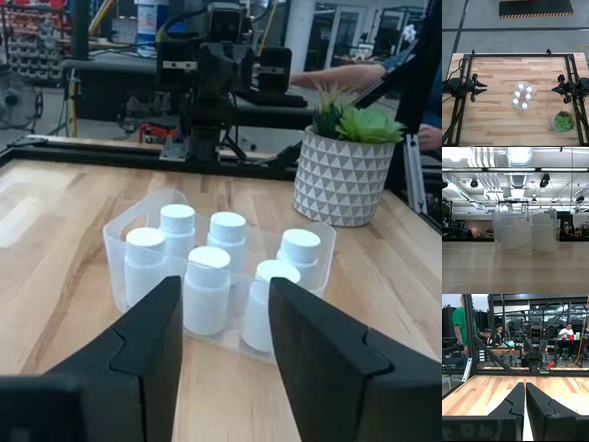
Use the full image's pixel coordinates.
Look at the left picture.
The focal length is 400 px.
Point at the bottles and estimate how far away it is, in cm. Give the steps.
Position in the image: (208, 291)
Edges: (207, 246), (207, 335)
Size in pixels = 335 - 246 = 89 px
Actual size ~ 8.1 cm
Distance = focal length * actual size / size in pixels = 400 * 8.1 / 89 = 36.4 cm
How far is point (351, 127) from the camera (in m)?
0.566
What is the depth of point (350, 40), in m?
4.315
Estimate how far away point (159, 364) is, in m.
0.069
